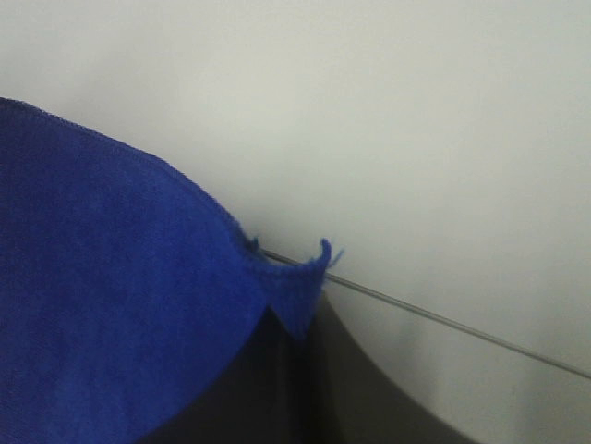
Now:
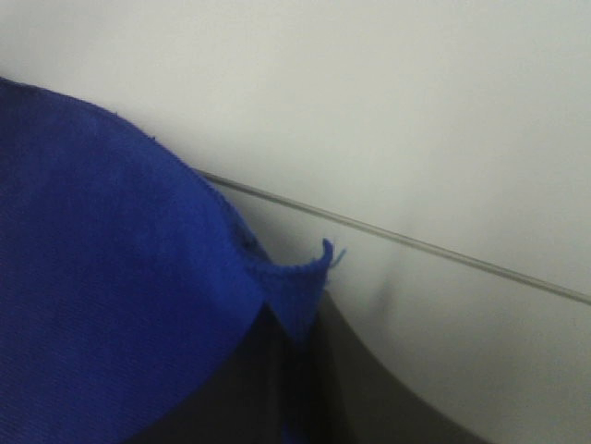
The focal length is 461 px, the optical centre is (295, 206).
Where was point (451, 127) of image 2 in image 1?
[422, 201]
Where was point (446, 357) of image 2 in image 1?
[412, 380]
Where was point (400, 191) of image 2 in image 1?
[382, 252]
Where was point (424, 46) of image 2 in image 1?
[403, 135]
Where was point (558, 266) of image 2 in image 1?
[497, 313]
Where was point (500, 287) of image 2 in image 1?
[454, 328]
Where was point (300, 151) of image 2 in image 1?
[306, 216]
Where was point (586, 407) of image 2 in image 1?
[512, 419]
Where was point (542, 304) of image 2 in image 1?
[484, 342]
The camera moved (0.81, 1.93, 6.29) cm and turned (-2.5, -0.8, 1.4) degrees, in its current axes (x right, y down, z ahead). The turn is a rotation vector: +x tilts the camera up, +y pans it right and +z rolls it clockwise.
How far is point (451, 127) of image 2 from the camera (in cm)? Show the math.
Match in image 1: (422, 201)
Lens distortion: small
Without the rotation = (422, 201) rotated by (2.5, 0.8, -1.4) degrees = (429, 178)
Disparity in y = 178 - 127 = 51 px
Pixels from centre = 178 - 206 = -28 px
Depth = (focal length * move down - pixels from centre * move ahead) / disparity = (461 * 1.93 - (-28) * 6.29) / 51 = (889.73 - (-176.12)) / 51 = 1065.85 / 51 = 20.9 cm
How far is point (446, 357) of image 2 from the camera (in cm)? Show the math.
Match in image 1: (412, 380)
Lens distortion: small
Without the rotation = (412, 380) rotated by (2.5, 0.8, -1.4) degrees = (421, 355)
Disparity in x = 421 - 446 = -25 px
Pixels from centre = 421 - 295 = 126 px
Depth = (focal length * move right - pixels from centre * move ahead) / disparity = (461 * 0.81 - 126 * 6.29) / (-25) = (373.41 - 792.54) / (-25) = -419.13 / (-25) = 16.8 cm
